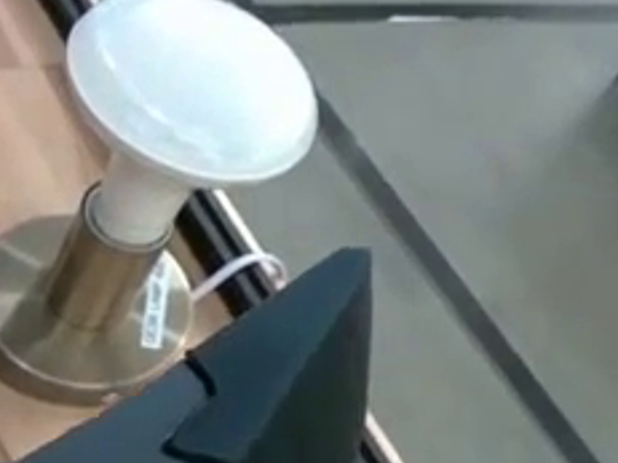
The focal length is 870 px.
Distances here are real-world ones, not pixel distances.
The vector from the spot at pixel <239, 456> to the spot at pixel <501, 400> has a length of 1.74 meters.
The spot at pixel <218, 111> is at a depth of 0.32 meters.
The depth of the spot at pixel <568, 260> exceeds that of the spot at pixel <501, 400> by 0.39 meters.
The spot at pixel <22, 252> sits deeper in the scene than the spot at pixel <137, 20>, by 0.10 meters.
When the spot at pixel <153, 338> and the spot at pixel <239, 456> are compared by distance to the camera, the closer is the spot at pixel <239, 456>.
